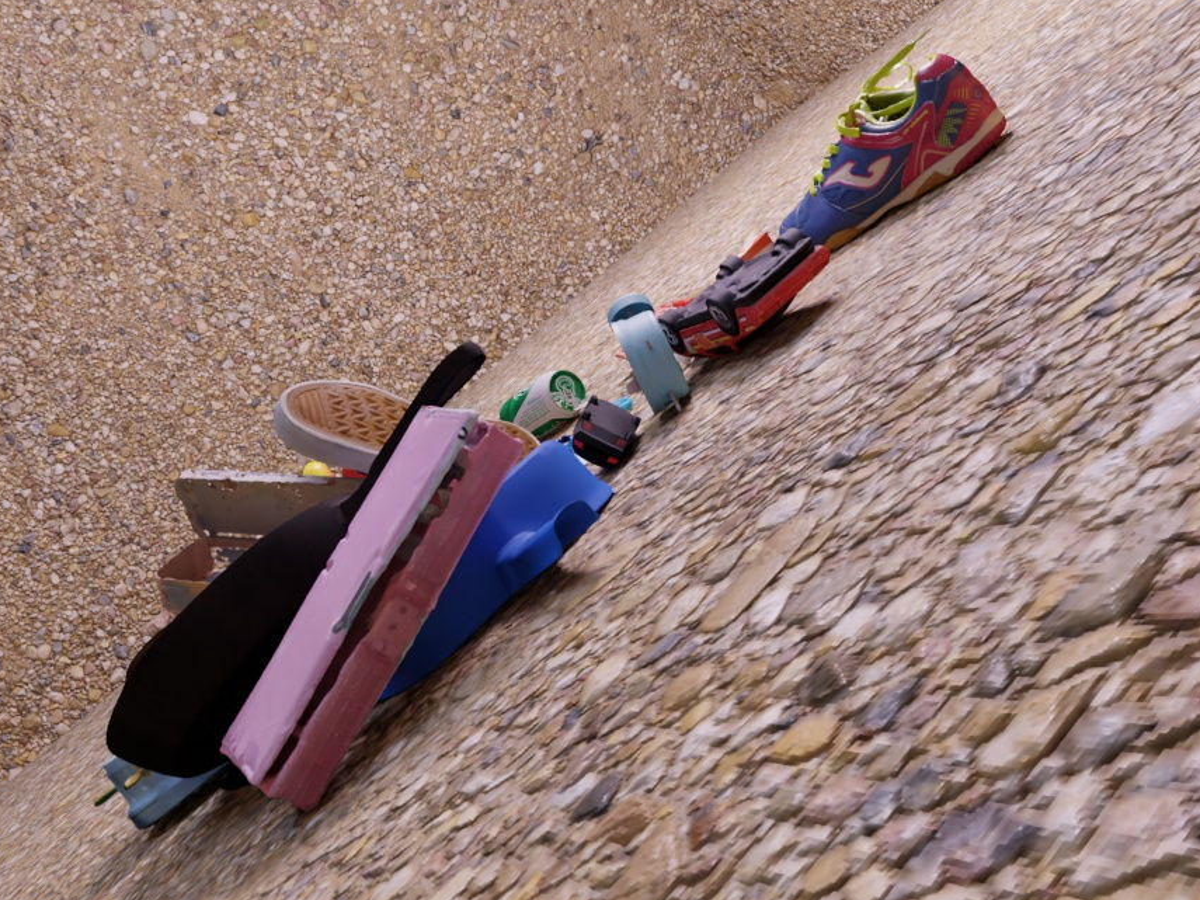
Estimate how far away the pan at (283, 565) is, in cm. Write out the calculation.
Edges: (459, 344), (179, 777)
True size ≈ 33.6 cm
Apparent size = √((459 − 179)² + (777 − 344)²) = 516 px
Focal length ≈ 1290 px
Distance from the camera = focal length × true size ÷ apparent size = 1290 × 33.6 ÷ 516 = 84.0 cm
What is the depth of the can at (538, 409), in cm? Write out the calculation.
Edges: (504, 421), (574, 373)
True size ≈ 8.5 cm
Apparent size = √((574 − 504)² + (421 − 373)²) = 85 px
Distance from the camera = focal length × true size ÷ apparent size = 1290 × 8.5 ÷ 85 = 129.0 cm
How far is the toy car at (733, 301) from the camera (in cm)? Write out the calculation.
Edges: (671, 347), (816, 242)
True size ≈ 12.9 cm
Apparent size = √((816 − 671)² + (347 − 242)²) = 179 px
Distance from the camera = focal length × true size ÷ apparent size = 1290 × 12.9 ÷ 179 = 93.0 cm
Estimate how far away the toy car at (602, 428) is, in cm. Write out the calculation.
Edges: (606, 400), (606, 470)
True size ≈ 5.0 cm
Apparent size = 470 − 400 = 70 px
Distance from the camera = focal length × true size ÷ apparent size = 1290 × 5.0 ÷ 70 = 92.1 cm
